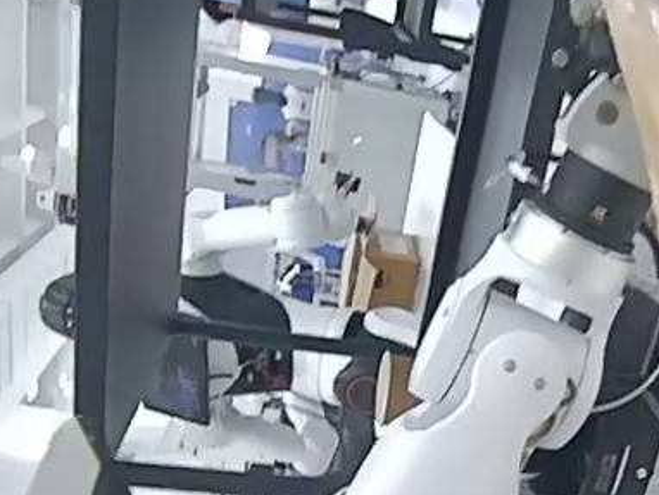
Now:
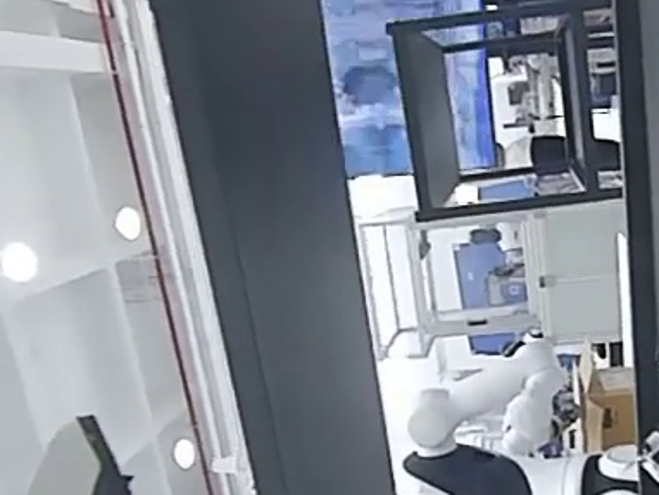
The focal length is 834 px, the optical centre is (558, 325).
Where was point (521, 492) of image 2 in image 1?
[281, 329]
